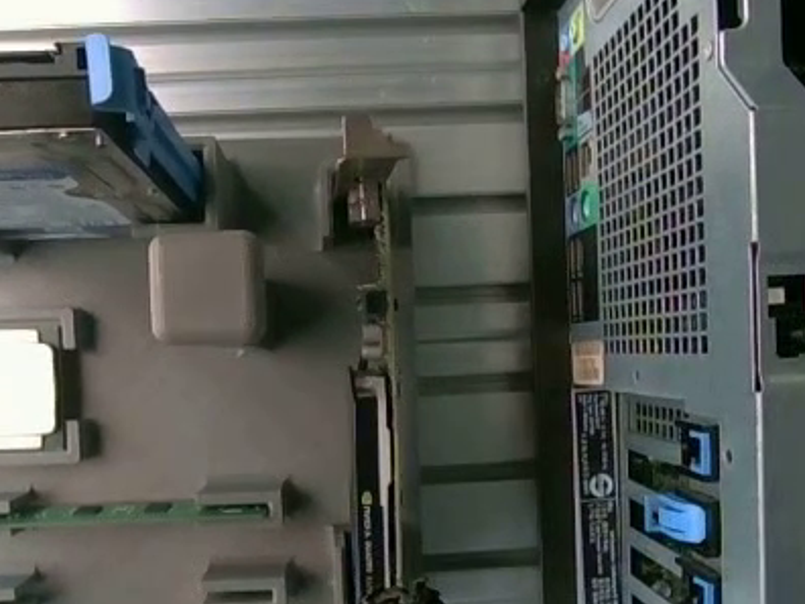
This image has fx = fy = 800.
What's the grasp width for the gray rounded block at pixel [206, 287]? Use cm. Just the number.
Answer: 2.9
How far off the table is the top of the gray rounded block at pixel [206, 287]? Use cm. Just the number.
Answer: 14.6
